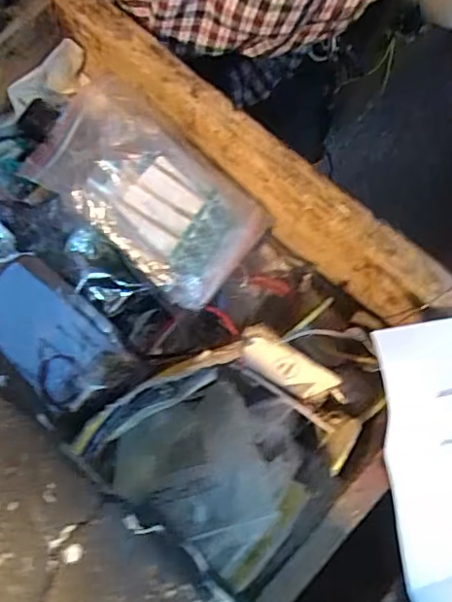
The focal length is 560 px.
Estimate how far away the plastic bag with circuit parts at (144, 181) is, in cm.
38.7
